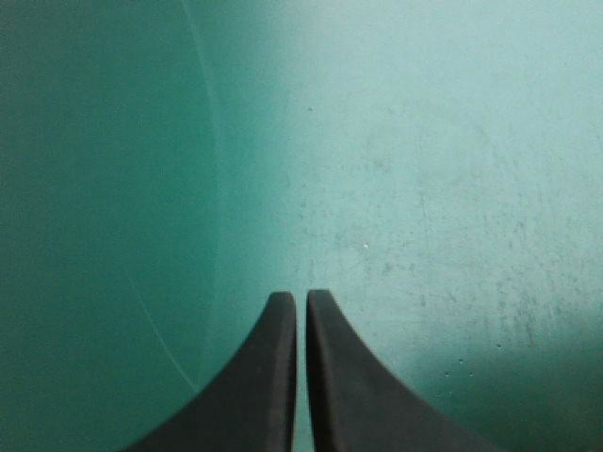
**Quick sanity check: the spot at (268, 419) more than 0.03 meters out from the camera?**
Yes.

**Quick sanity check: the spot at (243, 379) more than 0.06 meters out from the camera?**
Yes.

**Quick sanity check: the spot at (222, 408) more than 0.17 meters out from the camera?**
No.

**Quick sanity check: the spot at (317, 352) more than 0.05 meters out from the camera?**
Yes.

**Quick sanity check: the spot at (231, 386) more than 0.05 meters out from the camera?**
Yes.

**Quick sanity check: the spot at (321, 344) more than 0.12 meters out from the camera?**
No.

